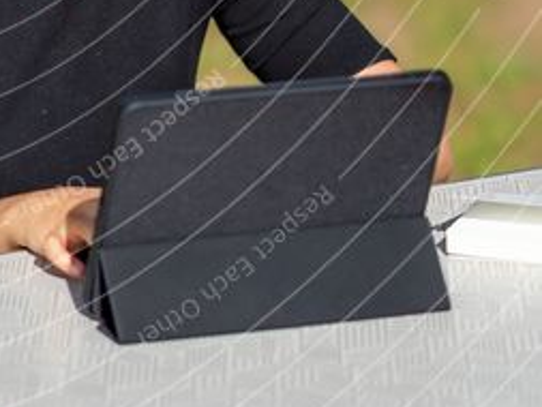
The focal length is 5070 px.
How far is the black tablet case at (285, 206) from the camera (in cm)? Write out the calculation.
Edge pixels: (73, 295), (440, 261)
True size ~ 38.3 cm
Apparent size = sqrt((440 - 73)**2 + (295 - 261)**2) = 369 px
Depth = focal length * true size / apparent size = 5070 * 38.3 / 369 = 526.2 cm
